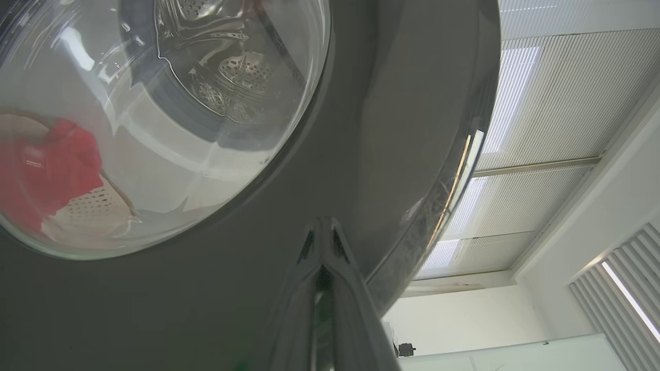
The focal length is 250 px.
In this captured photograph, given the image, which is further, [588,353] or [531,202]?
[531,202]

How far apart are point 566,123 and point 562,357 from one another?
1.203 meters

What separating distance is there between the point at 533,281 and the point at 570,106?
1.815 metres

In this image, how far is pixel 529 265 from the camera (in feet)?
7.571

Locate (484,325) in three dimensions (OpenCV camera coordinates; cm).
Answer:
(140.0, 132.2, 222.5)

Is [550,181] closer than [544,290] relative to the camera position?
Yes

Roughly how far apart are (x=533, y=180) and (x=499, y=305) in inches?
53.42

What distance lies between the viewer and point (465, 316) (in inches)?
91.16

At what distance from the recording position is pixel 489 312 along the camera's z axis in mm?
2289

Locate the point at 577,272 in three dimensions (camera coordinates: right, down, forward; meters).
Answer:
(1.917, 0.724, 1.856)

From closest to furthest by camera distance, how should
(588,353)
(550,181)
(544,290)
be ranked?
1. (588,353)
2. (550,181)
3. (544,290)

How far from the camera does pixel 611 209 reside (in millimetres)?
1579

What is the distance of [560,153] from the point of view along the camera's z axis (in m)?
1.509

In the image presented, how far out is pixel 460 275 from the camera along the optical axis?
8.478ft

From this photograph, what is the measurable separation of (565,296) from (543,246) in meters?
0.425

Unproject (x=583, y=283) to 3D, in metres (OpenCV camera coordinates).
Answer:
(1.935, 0.793, 1.821)

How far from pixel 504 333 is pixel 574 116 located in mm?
1908

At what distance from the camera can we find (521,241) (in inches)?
86.09

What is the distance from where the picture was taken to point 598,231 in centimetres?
167.7

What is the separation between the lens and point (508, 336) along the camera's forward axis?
6.943 ft

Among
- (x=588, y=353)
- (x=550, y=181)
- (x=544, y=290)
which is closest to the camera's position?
(x=588, y=353)

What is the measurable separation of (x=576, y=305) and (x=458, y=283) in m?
0.918
